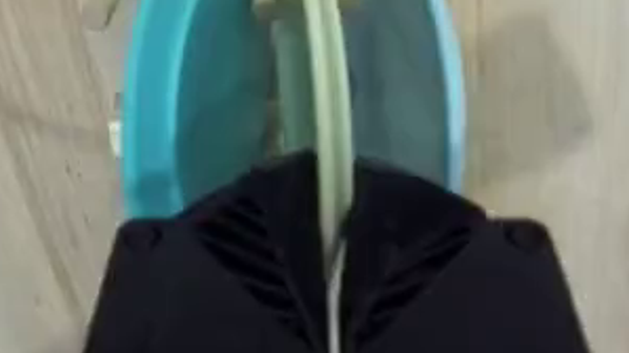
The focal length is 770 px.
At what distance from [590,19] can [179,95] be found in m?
0.19

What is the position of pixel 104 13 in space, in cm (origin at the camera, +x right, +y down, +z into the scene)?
(-7.6, -5.9, 27.6)

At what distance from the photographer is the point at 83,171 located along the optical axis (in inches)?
12.75

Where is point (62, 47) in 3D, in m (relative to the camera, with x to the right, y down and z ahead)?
(-0.098, -0.050, 0.298)

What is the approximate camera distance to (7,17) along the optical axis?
29.1cm

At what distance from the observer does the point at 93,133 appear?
316mm

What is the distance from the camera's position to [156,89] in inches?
7.68

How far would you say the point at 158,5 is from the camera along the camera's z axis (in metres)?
0.20

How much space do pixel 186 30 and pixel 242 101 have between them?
0.05 m

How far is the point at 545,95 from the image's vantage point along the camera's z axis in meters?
0.32

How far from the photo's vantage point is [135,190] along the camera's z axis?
20.0 centimetres

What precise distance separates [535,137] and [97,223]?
19.3 cm

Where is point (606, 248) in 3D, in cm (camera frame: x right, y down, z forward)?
(13.8, 3.4, 36.5)

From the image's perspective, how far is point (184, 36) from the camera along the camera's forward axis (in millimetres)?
201

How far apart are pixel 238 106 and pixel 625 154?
0.628 ft

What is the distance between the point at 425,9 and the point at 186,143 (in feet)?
0.25

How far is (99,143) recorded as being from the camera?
12.54 inches

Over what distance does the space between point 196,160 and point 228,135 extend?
1.7 centimetres
